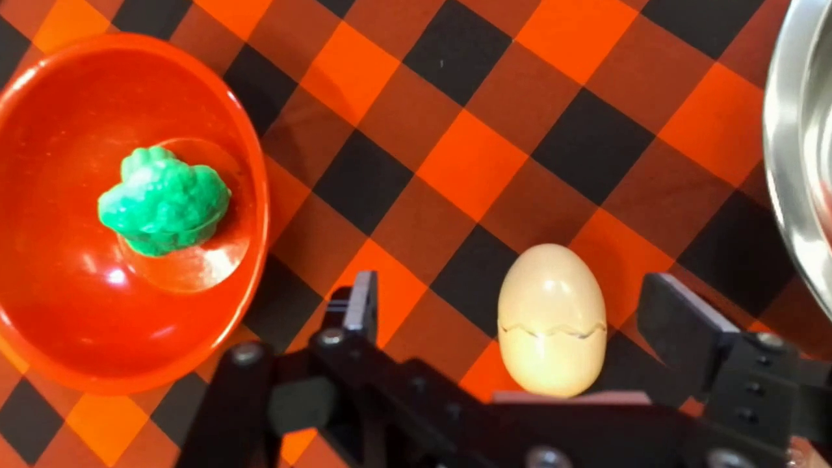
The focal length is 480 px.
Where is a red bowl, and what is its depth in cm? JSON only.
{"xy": [117, 317], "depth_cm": 26.4}
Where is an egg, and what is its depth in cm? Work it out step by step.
Position in the image: (550, 306)
Edge pixels: (497, 320), (606, 320)
Span in pixels = 606 - 497 = 109 px
Actual span ≈ 4.4 cm
Depth = focal length × actual span / span in pixels = 480 × 4.4 / 109 = 19.4 cm
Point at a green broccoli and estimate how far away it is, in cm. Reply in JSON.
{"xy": [163, 208], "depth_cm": 22.2}
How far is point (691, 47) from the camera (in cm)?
22.0
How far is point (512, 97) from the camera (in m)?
0.237
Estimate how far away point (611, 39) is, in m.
0.227
